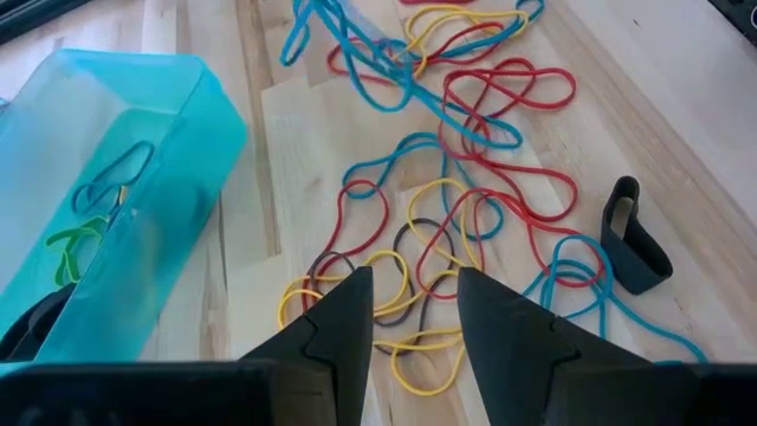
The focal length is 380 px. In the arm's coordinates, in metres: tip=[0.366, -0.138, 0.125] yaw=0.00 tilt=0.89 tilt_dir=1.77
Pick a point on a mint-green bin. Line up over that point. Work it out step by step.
Mint-green bin: at (101, 102)
Where the gripper would land: (451, 352)
Gap right in the picture ≈ -0.311 m
Gap up in the picture ≈ 0.241 m
Picture right, in the arm's axes = (cos(yaw), sin(yaw)) = (cos(0.00), sin(0.00)) = (1.000, 0.000)
Picture up, in the arm's axes = (-sin(yaw), cos(yaw)) = (0.000, 1.000)
Move = gap right × picture right + gap up × picture up = -0.311 × (1.000, 0.000) + 0.241 × (0.000, 1.000) = (-0.311, 0.241) m
New position = tip + move = (0.366, -0.138) + (-0.311, 0.241) = (0.055, 0.103) m
Distance to move = √((-0.311)² + 0.241²) = 0.393 m
Lined up already (within 0.02 m)? 0.393 ≥ 0.02, so no
